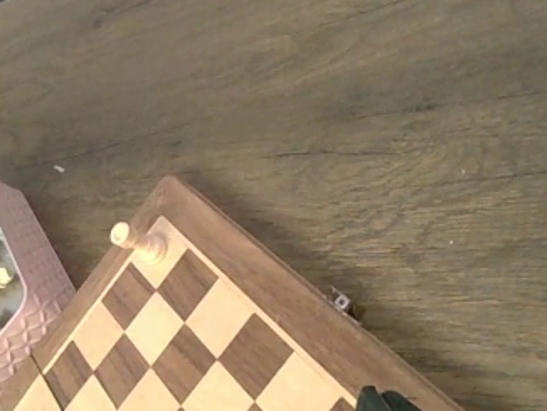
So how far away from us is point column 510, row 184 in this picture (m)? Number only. 0.311
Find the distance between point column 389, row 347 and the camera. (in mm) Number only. 309
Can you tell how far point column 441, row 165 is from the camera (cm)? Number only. 33.2
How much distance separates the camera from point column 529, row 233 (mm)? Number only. 298
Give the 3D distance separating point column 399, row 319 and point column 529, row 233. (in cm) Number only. 6.6
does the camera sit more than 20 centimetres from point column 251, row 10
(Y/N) Y.
